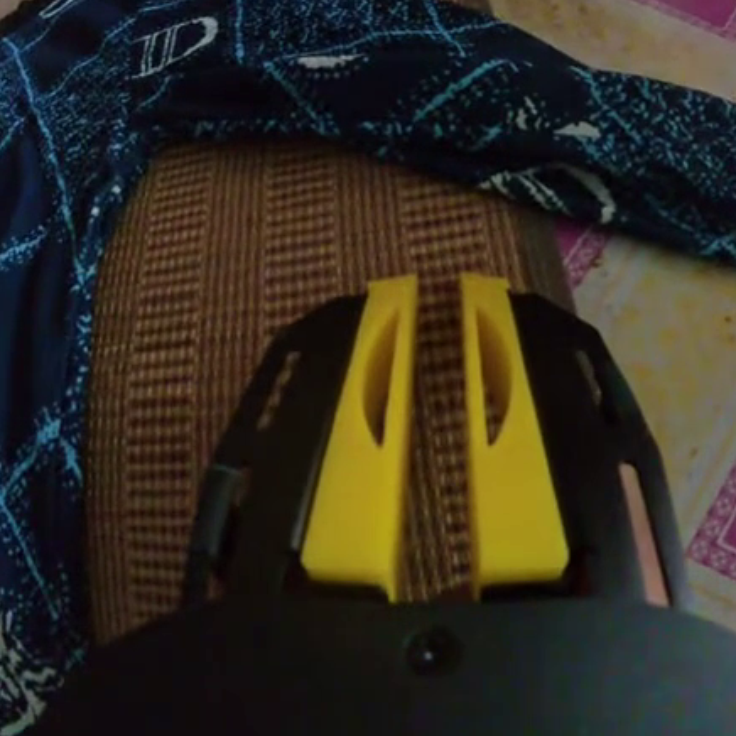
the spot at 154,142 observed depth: 28.4 cm
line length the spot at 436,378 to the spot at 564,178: 12.7 cm
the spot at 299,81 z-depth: 23.7 cm
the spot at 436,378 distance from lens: 22.3 cm
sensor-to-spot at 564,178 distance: 22.6 cm
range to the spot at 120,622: 22.3 cm
